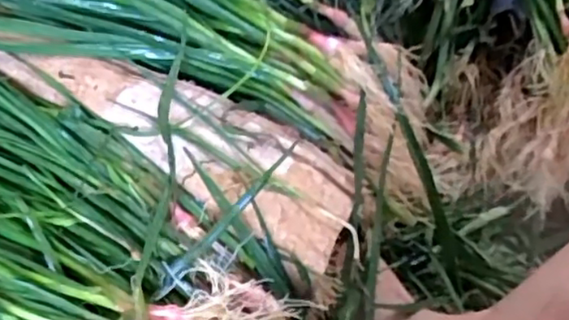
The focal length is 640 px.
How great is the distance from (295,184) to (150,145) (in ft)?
0.43

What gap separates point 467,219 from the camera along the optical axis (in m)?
0.72

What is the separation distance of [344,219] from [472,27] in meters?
0.32

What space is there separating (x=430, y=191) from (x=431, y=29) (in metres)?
0.21

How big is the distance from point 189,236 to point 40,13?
0.910 ft

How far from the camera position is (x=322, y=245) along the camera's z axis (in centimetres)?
53.9

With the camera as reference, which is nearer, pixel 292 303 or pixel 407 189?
pixel 292 303

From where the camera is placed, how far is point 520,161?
71.8 cm

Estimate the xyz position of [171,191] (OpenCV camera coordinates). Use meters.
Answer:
(-0.095, 0.026, 0.531)

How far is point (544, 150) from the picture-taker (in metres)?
0.70

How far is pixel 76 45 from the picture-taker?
60.2 cm

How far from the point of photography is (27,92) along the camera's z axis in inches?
22.66

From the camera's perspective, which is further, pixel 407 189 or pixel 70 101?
pixel 407 189

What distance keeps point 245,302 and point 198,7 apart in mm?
301

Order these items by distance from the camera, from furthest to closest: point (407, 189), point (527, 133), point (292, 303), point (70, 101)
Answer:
point (527, 133)
point (407, 189)
point (70, 101)
point (292, 303)

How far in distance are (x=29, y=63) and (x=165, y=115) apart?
0.502 feet

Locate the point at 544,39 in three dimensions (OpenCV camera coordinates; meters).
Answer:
(0.260, -0.124, 0.728)

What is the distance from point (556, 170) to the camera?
0.71m

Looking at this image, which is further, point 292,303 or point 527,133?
point 527,133

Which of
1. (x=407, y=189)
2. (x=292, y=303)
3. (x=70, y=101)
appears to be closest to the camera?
(x=292, y=303)

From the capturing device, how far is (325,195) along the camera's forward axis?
57.1cm

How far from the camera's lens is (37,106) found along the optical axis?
1.844ft

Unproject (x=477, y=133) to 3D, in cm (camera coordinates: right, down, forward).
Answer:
(21.3, -3.0, 78.7)
